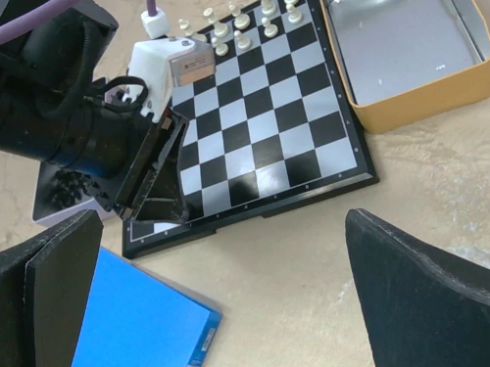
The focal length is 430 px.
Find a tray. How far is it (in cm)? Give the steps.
Pixel: (404, 21)
Edge pixels: (335, 50), (474, 4)
Size in the image = √((474 - 335)² + (50 - 4)²) = 146 px
Actual size ≈ 13.2 cm
Depth = focal length · actual size / size in the image = 430 · 13.2 / 146 = 38.9 cm
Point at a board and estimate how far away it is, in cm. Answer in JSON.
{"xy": [274, 155], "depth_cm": 42.4}
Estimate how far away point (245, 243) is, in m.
0.419
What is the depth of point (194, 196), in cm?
45.2
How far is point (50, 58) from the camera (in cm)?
26.2
